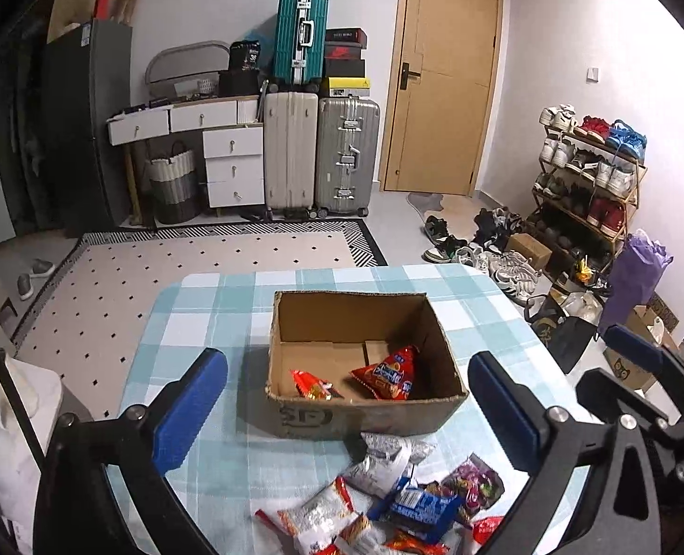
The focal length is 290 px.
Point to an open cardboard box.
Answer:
(369,415)

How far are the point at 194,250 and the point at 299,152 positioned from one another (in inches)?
35.98

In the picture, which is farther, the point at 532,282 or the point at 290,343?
the point at 532,282

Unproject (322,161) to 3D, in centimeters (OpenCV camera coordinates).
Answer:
(-12.9, -76.0, 178.9)

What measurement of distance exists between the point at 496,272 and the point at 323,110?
144.0 centimetres

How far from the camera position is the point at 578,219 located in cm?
135.3

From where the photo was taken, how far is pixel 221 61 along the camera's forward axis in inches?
62.80

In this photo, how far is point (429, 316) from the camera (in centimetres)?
42.0

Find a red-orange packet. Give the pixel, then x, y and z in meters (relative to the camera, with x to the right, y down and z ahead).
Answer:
[388, 373], at (0.065, 0.135, 0.388)

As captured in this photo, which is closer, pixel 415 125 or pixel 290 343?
pixel 290 343

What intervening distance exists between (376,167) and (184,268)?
178.5 centimetres

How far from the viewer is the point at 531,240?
5.530ft

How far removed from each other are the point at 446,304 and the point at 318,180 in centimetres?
151.9

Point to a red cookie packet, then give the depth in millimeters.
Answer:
(310,385), 355 millimeters

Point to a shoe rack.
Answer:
(590,176)

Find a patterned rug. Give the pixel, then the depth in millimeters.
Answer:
(175, 257), 1582 millimeters

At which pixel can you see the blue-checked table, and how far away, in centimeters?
[205, 321], 51.6 centimeters

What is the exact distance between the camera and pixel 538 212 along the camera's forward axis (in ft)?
5.95

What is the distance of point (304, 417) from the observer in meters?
0.31

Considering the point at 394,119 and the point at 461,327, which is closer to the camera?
the point at 461,327

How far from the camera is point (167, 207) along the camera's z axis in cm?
180.2

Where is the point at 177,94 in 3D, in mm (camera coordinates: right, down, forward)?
(-1271, -1392, 1624)

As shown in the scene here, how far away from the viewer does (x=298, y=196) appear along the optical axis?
192.6 cm
